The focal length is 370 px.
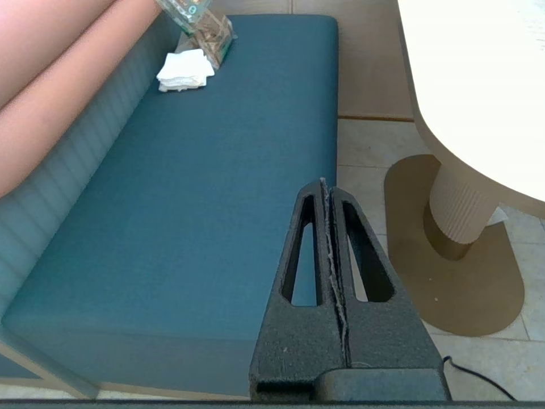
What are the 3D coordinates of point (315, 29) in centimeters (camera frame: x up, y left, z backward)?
(58.4, -14.5, -123.4)

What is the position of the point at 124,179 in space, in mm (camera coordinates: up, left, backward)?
(53, 311, -797)

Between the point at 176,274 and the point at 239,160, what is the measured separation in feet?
0.971

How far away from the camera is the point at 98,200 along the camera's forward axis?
2.496ft

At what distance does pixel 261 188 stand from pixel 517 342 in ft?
2.620

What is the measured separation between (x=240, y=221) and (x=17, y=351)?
1.503 ft

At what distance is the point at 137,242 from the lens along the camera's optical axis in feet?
2.233

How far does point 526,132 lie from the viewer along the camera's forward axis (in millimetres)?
380

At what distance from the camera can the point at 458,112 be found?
16.07 inches

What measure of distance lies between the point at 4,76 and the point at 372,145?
123.8cm

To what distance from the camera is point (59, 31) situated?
65.3 centimetres

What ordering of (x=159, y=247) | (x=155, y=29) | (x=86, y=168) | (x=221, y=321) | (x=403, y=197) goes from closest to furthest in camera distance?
1. (x=221, y=321)
2. (x=159, y=247)
3. (x=86, y=168)
4. (x=155, y=29)
5. (x=403, y=197)

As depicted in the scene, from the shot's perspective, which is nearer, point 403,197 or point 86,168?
point 86,168

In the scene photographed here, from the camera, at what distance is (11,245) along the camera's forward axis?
0.635 m

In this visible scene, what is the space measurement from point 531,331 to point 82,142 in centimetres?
120.1

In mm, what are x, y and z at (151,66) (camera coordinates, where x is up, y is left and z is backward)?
(378, 330, -1030)

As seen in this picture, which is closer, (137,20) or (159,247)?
(159,247)

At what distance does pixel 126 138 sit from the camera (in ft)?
2.914

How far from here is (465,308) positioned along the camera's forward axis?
98.1 centimetres

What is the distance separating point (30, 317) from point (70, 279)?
82mm

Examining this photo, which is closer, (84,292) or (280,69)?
(84,292)

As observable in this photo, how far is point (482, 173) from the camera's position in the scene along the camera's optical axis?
1.123ft

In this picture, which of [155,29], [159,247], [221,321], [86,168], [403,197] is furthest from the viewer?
[403,197]
